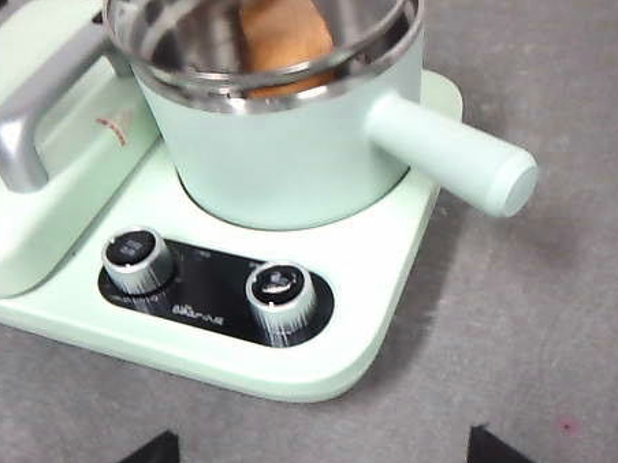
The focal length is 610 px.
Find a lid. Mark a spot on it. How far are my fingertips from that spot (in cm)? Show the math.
Where the fingertips would meet: pixel (324, 450), depth ≈ 12.3 cm
Lid: pixel (237, 17), depth ≈ 34.6 cm
Ahead = object depth − fingertip depth = 34.6 − 12.3 = 22.3 cm
Right of the fingertips ≈ -4.7 cm
Down from the fingertips ≈ -18.9 cm
Distance = √(ahead² + right² + down²) = √(22.3² + (-4.7)² + (-18.9)²) = 29.6 cm
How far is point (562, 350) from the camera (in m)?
0.346
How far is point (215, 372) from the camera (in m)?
0.307
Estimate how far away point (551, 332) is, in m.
0.355
